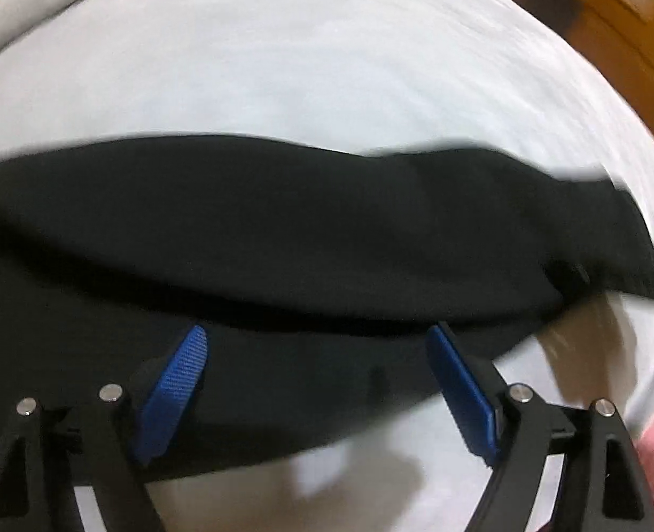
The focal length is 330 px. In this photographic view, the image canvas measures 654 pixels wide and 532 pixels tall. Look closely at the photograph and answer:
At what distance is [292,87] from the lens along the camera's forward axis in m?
0.264

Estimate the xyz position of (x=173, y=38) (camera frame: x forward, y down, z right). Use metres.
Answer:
(0.288, -0.266, -0.180)

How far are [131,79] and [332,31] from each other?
0.239 meters

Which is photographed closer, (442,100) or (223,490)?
(223,490)

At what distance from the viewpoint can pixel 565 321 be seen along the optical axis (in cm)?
19.0

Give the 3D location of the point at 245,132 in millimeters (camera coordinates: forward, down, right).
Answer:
(233, -102, -62)

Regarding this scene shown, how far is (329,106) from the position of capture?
257mm

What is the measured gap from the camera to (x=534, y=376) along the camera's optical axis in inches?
6.97

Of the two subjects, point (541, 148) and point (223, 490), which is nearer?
point (223, 490)

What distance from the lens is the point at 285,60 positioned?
284 mm

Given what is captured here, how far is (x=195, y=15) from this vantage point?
1.051 feet

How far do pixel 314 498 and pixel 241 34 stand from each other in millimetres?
428

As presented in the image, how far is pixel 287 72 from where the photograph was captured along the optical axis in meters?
0.274

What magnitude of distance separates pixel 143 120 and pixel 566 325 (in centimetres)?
36.9

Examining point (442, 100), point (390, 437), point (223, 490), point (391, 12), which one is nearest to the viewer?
point (223, 490)

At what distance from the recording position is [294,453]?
14.4 centimetres

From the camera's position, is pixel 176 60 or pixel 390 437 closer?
pixel 390 437

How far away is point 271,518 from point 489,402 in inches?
4.99

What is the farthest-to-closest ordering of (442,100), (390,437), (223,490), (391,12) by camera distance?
(391,12)
(442,100)
(390,437)
(223,490)

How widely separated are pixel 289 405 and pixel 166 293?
0.268 feet

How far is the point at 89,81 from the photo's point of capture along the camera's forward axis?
240 mm

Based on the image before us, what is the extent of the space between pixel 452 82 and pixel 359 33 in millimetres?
132

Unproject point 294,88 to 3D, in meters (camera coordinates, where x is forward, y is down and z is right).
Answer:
(0.264, -0.158, -0.029)
